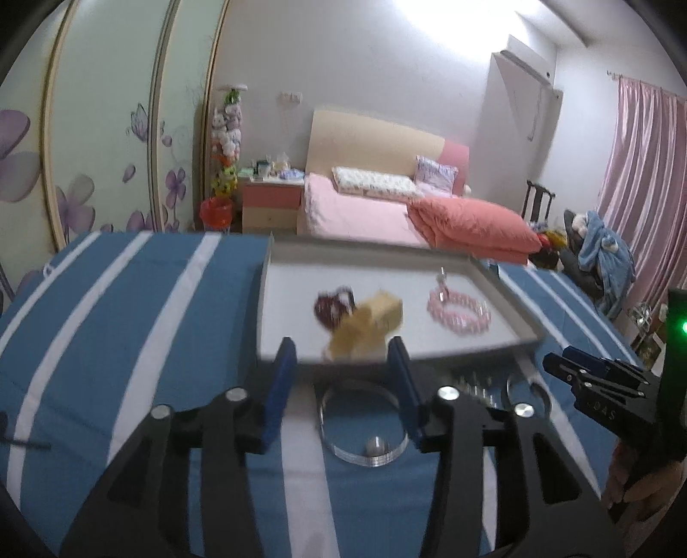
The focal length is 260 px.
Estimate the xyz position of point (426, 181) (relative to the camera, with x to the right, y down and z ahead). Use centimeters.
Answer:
(71.5, -84.0, 206.5)

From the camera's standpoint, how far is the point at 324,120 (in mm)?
1802

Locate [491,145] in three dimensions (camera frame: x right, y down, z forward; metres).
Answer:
(1.524, -1.374, 2.126)

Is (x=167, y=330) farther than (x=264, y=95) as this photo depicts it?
No

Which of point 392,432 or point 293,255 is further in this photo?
point 293,255

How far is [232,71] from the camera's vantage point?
1454mm

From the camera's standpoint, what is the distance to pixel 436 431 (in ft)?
0.209

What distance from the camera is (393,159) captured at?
203.7cm

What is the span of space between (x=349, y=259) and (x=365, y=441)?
0.248 m

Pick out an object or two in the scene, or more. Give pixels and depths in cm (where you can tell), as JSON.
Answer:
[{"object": "dark red bead string", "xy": [328, 306]}, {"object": "nightstand", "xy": [269, 202], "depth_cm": 181.8}, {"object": "pink bead bracelet", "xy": [458, 310]}, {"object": "flowered wardrobe", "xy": [86, 128]}, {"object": "clear bangle", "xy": [363, 423]}, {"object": "pink bed", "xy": [386, 215], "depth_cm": 152.3}]

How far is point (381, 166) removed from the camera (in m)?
2.057

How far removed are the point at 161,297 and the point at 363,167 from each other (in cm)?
206.9

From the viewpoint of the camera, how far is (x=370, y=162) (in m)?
2.028

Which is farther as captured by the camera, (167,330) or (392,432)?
(167,330)

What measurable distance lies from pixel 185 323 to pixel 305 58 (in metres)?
2.206

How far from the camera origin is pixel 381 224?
1.387 m

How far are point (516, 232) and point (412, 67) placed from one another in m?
1.660

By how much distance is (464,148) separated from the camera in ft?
6.759
